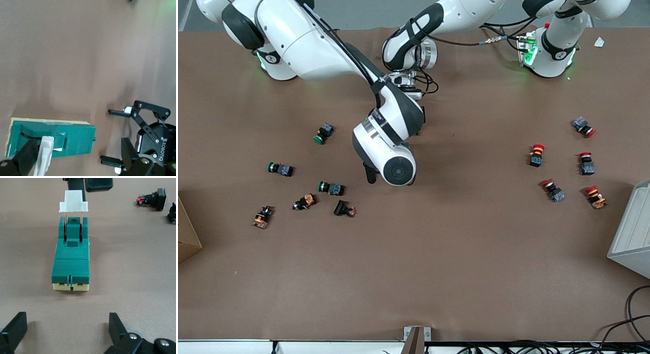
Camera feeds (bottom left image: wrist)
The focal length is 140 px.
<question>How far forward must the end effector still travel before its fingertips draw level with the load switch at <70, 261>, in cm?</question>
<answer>About 1.4 centimetres</answer>
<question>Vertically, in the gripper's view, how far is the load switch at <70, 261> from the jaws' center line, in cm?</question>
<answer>Up by 6.9 centimetres</answer>
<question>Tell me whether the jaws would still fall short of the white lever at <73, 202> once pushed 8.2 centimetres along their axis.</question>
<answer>Nope</answer>
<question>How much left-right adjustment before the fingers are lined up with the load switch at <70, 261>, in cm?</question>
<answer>Right by 0.3 centimetres</answer>
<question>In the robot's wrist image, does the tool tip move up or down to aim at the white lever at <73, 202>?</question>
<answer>Up</answer>
